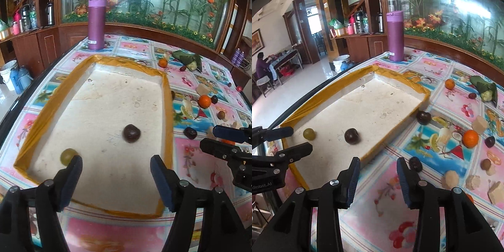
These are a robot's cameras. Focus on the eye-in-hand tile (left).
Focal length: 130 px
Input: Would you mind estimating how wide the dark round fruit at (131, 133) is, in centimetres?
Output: 2.7 cm.
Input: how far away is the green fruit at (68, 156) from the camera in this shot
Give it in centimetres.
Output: 15.7 cm.
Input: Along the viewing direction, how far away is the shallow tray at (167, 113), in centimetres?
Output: 21.0 cm.
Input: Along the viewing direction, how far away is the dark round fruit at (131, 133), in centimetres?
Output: 18.5 cm.
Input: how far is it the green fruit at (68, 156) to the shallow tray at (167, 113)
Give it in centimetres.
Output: 17.1 cm.
